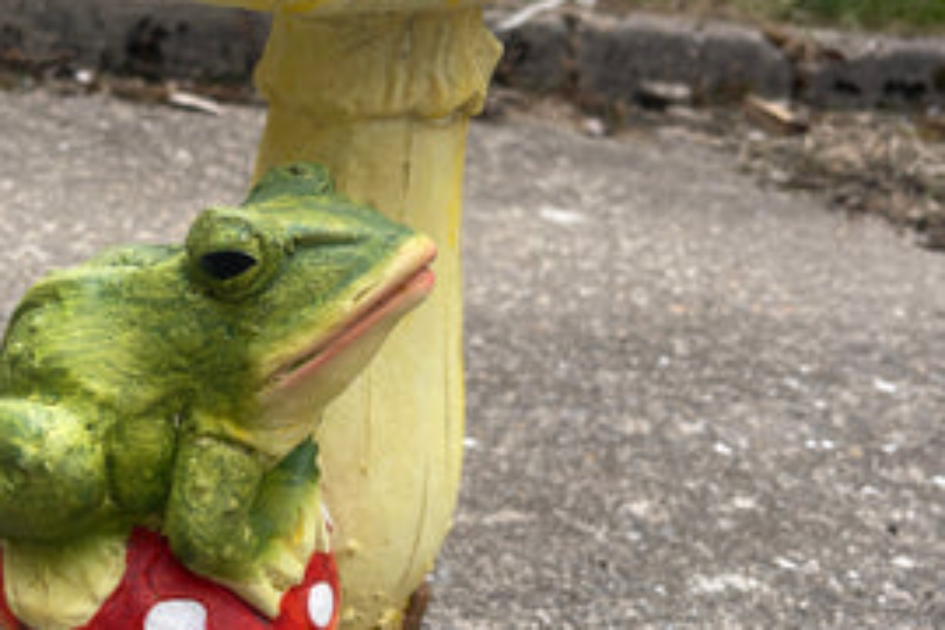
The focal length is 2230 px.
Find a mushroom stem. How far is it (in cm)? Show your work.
Pixel: (411, 180)
Edges: (383, 19), (397, 621)
Size in pixels = √((397 - 383)² + (621 - 19)²) = 602 px
Actual size ≈ 18.1 cm
Depth = focal length × actual size / size in pixels = 2230 × 18.1 / 602 = 67.0 cm
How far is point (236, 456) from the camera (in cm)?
58.9
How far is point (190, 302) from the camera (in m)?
0.59
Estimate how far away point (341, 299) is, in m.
0.58
